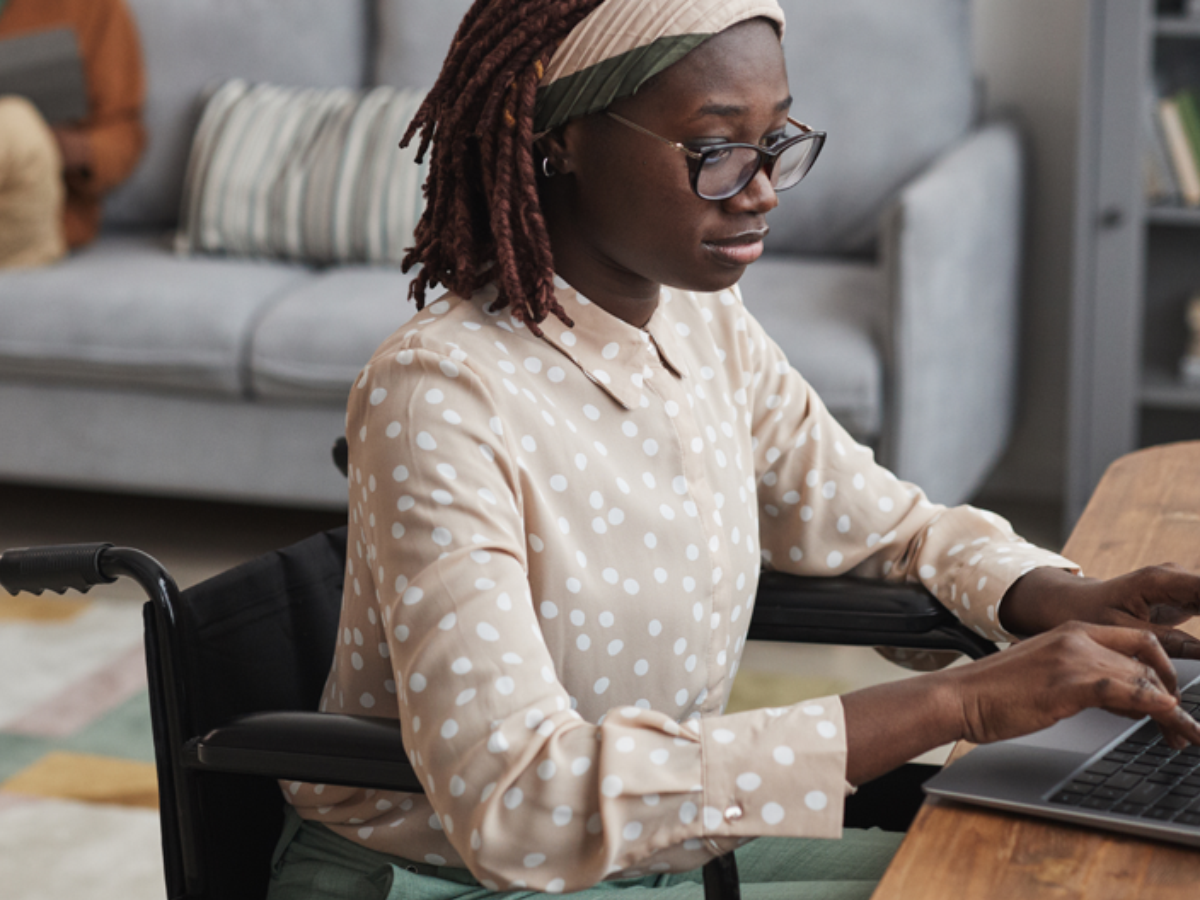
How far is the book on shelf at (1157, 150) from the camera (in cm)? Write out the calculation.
Edges: (1148, 77), (1163, 203)
True size ≈ 21.2 cm
Apparent size = √((1163 - 1148)² + (203 - 77)²) = 127 px
Focal length ≈ 1970 px
Distance from the camera = focal length × true size / apparent size = 1970 × 21.2 / 127 = 328.9 cm
